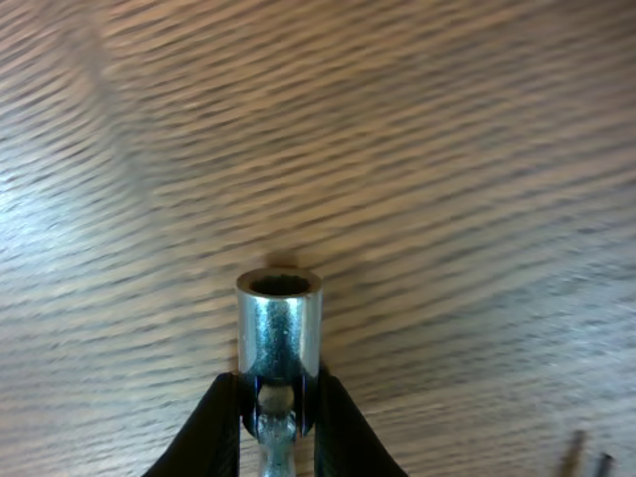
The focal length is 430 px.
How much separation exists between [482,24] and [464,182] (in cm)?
2.9

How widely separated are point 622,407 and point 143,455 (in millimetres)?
111

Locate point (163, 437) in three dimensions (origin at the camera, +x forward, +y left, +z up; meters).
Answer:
(0.102, 0.038, -0.049)

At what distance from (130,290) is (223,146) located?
0.039 metres

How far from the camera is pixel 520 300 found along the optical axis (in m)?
0.093

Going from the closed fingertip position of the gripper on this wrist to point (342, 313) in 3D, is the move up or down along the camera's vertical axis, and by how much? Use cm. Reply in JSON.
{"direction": "up", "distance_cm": 1.8}

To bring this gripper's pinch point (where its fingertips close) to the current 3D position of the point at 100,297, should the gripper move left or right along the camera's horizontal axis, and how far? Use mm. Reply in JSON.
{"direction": "left", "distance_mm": 40}

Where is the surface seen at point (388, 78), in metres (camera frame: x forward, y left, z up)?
(0.083, -0.013, 0.030)

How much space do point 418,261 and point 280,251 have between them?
2.9 centimetres

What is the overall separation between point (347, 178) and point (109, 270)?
0.056 metres

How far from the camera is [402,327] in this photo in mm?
95

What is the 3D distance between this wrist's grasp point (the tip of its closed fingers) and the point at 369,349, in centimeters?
2.3

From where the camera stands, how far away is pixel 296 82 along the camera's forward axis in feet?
0.269

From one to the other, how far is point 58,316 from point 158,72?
5.9 centimetres

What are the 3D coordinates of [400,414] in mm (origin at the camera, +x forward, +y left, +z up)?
(100, -19, -40)

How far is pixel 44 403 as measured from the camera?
100 mm

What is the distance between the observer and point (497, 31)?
0.081m

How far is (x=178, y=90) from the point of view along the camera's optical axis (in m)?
0.082

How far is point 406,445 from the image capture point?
0.102m

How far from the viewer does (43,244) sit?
90 millimetres

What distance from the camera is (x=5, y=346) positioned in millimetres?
96

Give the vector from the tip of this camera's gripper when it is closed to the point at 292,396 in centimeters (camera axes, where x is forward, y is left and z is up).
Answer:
(-1.0, -0.4, 0.3)
